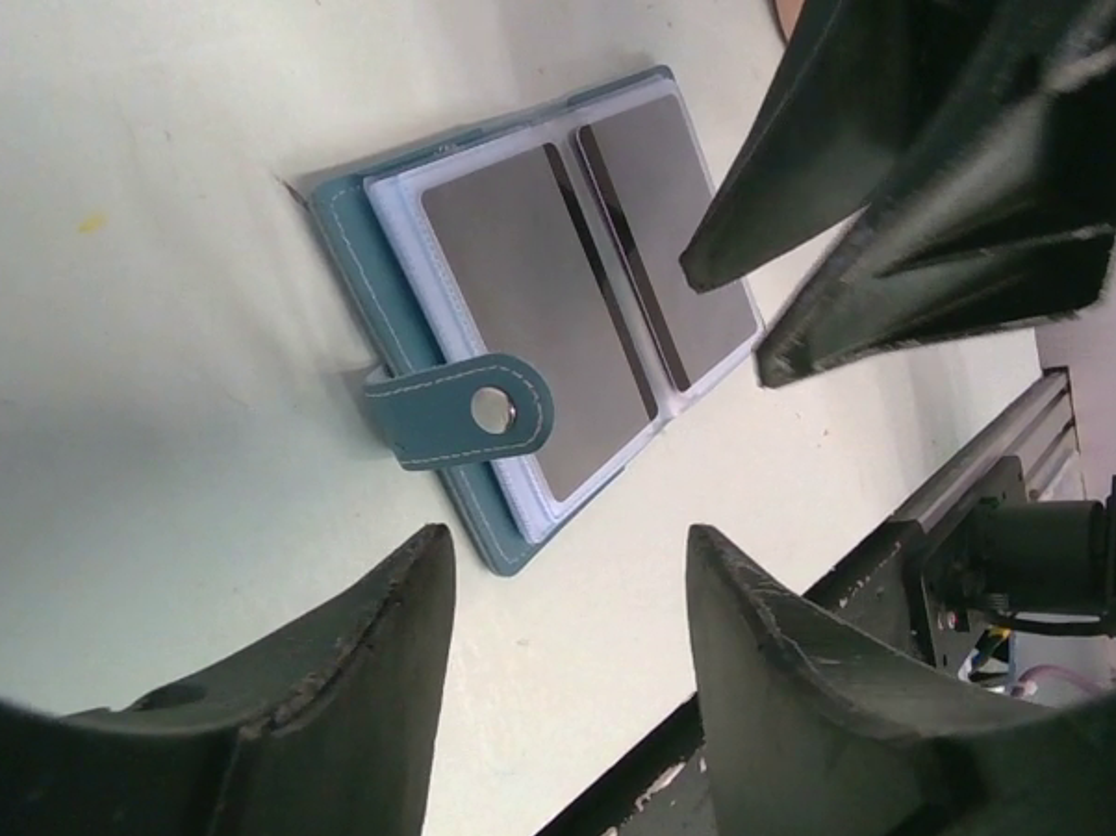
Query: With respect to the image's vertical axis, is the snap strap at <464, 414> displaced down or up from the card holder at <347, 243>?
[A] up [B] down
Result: B
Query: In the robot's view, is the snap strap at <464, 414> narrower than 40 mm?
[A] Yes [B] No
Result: A
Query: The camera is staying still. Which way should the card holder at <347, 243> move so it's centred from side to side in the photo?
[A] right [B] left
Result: A
